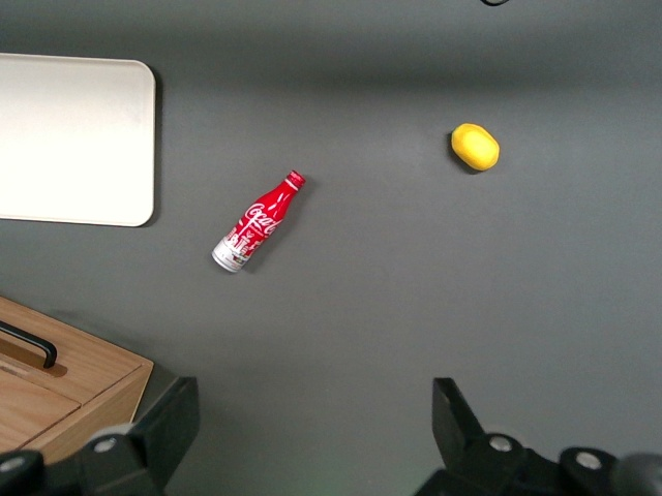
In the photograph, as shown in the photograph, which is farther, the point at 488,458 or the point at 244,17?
the point at 244,17

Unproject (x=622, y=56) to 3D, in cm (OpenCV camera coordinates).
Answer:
(45.9, -30.9, 63.4)

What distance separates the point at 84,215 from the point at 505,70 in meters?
0.740

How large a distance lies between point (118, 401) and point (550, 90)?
843mm

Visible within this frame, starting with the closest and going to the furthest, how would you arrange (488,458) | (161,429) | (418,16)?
(488,458), (161,429), (418,16)

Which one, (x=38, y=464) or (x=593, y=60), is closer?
(x=38, y=464)

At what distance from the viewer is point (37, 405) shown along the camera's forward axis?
1.636ft

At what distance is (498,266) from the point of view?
674 mm

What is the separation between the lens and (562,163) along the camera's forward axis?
65.3 centimetres

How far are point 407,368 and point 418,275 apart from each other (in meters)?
0.166

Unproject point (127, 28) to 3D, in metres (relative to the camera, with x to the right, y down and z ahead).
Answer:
(-0.339, -0.359, 0.642)

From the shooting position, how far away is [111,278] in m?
0.687

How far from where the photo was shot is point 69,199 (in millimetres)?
670

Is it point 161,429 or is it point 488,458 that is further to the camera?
point 161,429

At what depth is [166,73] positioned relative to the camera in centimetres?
64.9

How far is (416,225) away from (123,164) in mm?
500

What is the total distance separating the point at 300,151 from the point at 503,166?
33.6cm

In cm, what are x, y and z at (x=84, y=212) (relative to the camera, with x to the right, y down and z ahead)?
(-42.7, -6.1, 67.2)

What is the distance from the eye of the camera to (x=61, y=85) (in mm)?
650

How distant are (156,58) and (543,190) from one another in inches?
26.53

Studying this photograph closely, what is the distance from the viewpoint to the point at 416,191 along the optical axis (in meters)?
0.663

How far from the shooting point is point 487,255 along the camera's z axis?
0.672 metres

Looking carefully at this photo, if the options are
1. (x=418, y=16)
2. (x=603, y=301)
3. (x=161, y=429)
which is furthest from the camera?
(x=603, y=301)
